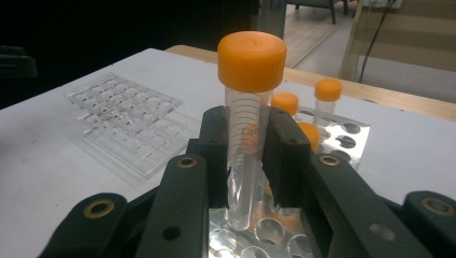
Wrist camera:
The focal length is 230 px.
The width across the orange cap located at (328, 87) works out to 0.02 m.
